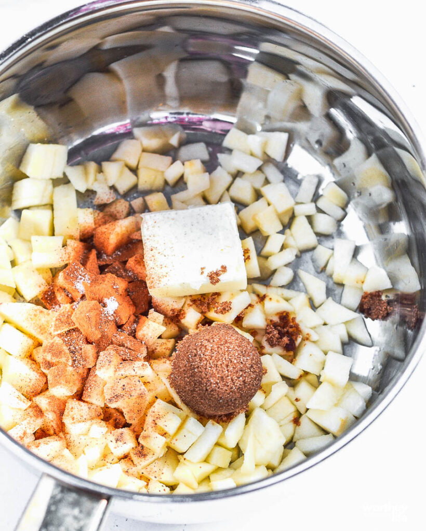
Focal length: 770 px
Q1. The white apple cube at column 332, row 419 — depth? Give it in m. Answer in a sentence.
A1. In camera coordinates, the white apple cube at column 332, row 419 has a depth of 0.281 metres.

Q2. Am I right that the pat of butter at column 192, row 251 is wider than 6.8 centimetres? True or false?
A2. False.

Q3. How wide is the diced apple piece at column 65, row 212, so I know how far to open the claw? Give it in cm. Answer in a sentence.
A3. The width across the diced apple piece at column 65, row 212 works out to 1.0 centimetres.

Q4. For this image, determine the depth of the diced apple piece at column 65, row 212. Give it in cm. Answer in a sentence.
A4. The diced apple piece at column 65, row 212 appears at a camera distance of 30.8 centimetres.

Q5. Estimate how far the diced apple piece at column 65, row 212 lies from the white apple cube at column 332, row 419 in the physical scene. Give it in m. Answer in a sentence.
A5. The white apple cube at column 332, row 419 and the diced apple piece at column 65, row 212 are 0.131 metres apart.

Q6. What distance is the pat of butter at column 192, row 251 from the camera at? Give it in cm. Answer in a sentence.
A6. In this image, the depth of the pat of butter at column 192, row 251 is roughly 29.2 centimetres.

